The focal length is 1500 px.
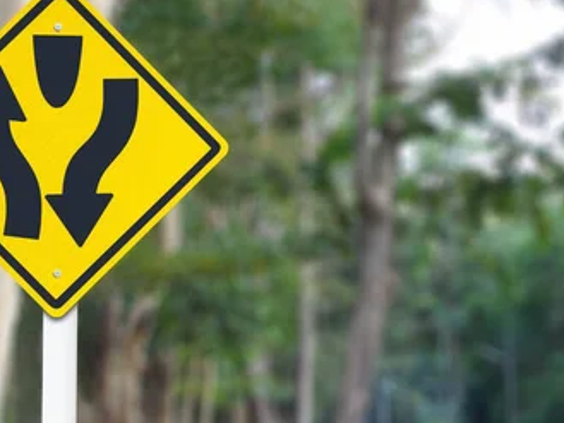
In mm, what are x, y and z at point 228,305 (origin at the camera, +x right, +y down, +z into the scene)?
(-886, 1573, 24916)

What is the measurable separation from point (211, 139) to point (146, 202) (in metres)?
0.22

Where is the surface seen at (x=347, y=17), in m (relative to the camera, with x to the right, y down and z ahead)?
(1.06, -3.16, 24.44)

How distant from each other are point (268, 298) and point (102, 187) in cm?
2390

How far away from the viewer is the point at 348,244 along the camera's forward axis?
21079mm

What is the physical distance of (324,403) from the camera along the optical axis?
64.6 m

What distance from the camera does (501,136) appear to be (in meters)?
17.4

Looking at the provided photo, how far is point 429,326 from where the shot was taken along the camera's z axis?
72.5m

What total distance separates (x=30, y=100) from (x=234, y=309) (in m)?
21.6

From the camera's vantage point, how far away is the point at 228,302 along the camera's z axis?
24.9 m

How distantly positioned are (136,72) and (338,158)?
1610 centimetres

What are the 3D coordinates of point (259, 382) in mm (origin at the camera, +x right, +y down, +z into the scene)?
(-556, 4271, 37238)

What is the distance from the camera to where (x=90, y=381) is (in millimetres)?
6762

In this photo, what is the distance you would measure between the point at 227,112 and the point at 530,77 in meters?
6.05

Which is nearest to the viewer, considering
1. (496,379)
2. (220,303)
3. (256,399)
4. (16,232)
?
(16,232)

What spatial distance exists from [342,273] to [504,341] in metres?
18.5

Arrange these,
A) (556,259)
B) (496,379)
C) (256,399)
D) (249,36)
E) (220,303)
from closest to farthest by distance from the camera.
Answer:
(249,36) → (220,303) → (256,399) → (556,259) → (496,379)

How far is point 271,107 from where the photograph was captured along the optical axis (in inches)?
1209

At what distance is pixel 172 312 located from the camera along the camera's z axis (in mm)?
24662

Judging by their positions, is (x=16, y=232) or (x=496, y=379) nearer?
(x=16, y=232)

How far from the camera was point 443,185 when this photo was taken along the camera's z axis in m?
20.1

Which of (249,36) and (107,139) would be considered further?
(249,36)

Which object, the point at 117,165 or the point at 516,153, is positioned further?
the point at 516,153
